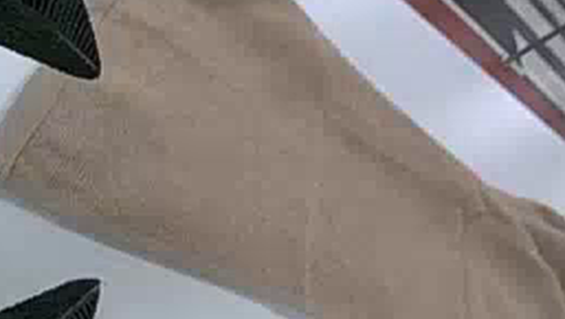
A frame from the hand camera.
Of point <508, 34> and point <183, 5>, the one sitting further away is point <508, 34>.
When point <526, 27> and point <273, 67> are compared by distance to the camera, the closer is point <273, 67>.
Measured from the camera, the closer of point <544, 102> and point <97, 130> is point <97, 130>.
